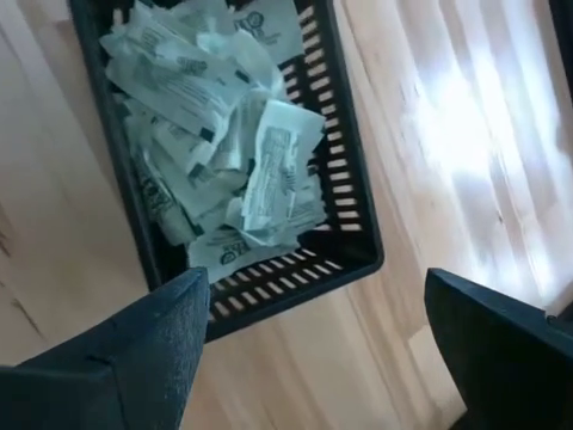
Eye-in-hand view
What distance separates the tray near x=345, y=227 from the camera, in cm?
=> It's about 20.8cm away.
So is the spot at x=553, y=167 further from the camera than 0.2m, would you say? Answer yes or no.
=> yes
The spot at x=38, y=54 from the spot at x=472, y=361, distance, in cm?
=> I'd say 20.6cm.
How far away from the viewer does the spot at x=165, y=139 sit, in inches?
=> The depth is 6.5in.
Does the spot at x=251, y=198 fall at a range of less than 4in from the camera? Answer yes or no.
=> no
